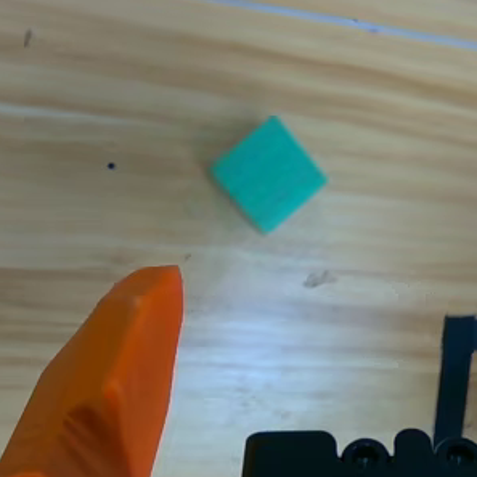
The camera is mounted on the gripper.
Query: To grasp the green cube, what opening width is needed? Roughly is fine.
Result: 0.04 m
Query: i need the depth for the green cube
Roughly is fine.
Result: 0.29 m
